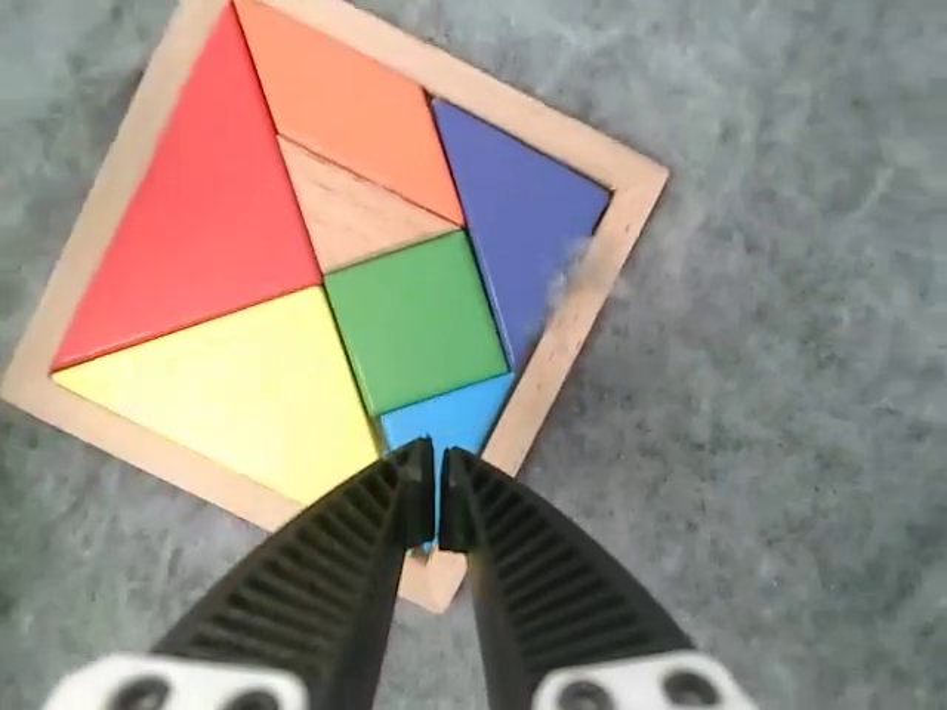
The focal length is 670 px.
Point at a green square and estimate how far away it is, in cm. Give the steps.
Location: (412, 306)
Endpoints: (393, 253), (440, 392)
Apparent span = sqrt((440 - 393)^2 + (392 - 253)^2) = 147 px
Actual span ≈ 3.6 cm
Depth = focal length * actual span / apparent span = 670 * 3.6 / 147 = 16.4 cm
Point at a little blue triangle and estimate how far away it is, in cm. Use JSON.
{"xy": [459, 417], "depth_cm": 16.2}
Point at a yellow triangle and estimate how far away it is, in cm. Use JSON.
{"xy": [252, 388], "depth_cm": 16.4}
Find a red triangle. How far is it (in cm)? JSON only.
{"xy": [212, 243], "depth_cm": 16.6}
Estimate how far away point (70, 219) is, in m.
0.175
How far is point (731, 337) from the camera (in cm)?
16.9
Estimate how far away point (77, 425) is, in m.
0.166
